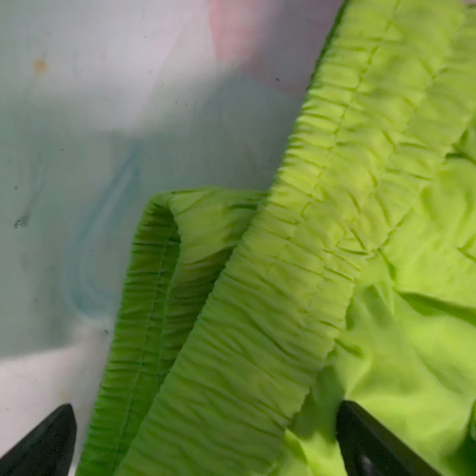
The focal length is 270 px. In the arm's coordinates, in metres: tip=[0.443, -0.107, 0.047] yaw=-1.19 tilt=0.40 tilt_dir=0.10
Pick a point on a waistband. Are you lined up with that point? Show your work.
Waistband: at (309, 230)
Where the gripper would land: (195, 363)
Offset right in the picture ≈ 0.031 m
Offset up in the picture ≈ 0.059 m
Picture right, in the arm's axes = (cos(yaw), sin(yaw)) = (cos(-1.19), sin(-1.19)) = (0.372, -0.928)
Picture up, in the arm's axes = (-sin(yaw), cos(yaw)) = (0.928, 0.372)
Move = offset right × picture right + offset up × picture up = 0.031 × (0.372, -0.928) + 0.059 × (0.928, 0.372) = (0.066, -0.007) m
Goal = tip + move = (0.443, -0.107) + (0.066, -0.007) = (0.509, -0.114) m
Length of the move = √(0.066² + (-0.007)²) = 0.066 m
Lined up (within 0.02 m)? 0.066 ≥ 0.02, so no
